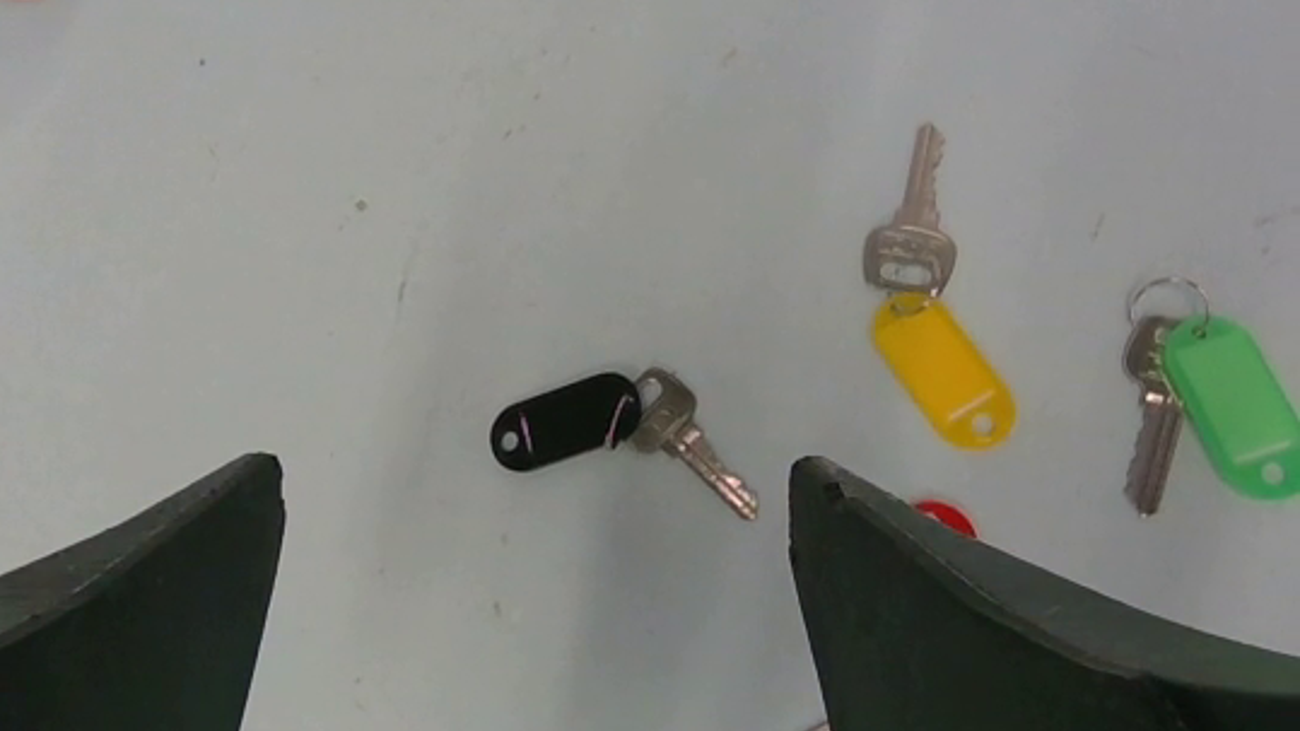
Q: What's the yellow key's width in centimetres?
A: about 2.2 cm
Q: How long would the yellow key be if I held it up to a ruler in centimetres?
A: about 4.8 cm
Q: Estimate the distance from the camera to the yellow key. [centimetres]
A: about 26.2 cm
